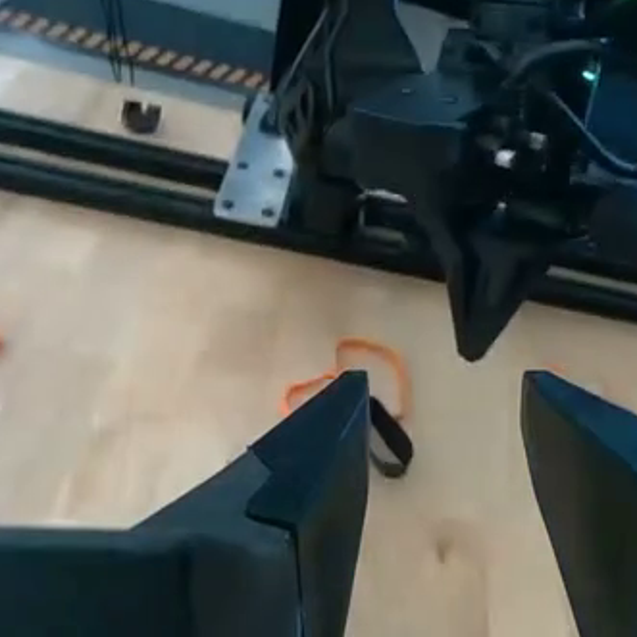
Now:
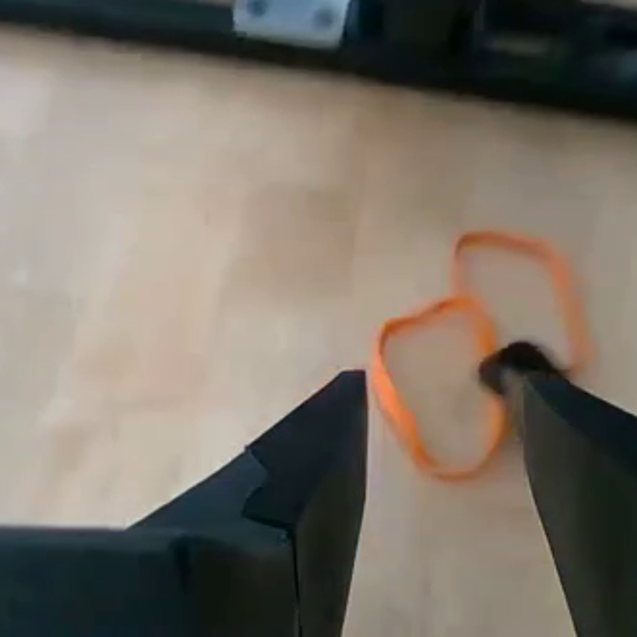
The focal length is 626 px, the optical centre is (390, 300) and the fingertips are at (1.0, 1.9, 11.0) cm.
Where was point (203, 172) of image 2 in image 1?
[189, 297]
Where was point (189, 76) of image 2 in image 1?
[186, 243]
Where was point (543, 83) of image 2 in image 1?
[397, 259]
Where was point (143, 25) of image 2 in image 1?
[160, 211]
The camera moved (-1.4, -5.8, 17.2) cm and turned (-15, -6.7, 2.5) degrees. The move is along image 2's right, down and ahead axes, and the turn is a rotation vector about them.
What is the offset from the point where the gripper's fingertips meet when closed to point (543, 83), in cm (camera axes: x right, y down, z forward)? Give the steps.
Match in image 1: (397, 259)
Lens distortion: small
Corrected for the turn = (397, 259) rotated by (15, 6.7, -2.5) degrees = (468, 84)
Disparity in x = 468 − 543 = -75 px
Pixels from centre = 468 − 390 = 78 px
Depth = (focal length × move right − pixels from centre × move ahead) / disparity = (626 × (-1.4) − 78 × 17.2) / (-75) = (-876.4 − 1341.6) / (-75) = -2218 / (-75) = 29.6 cm
Right of the camera = (x − centre x) × depth / focal length = (543 − 390) × 29.6 / 626 = 7.2 cm
Down from the camera = (y − centre y) × depth / focal length = (83 − 300) × 29.6 / 626 = -10.3 cm
Offset = (right, down, depth) − fingertips = (7.2, -10.3, 29.6) − (1.0, 1.9, 11.0) = (6.2, -12.2, 18.6) cm
Between the fingers? no
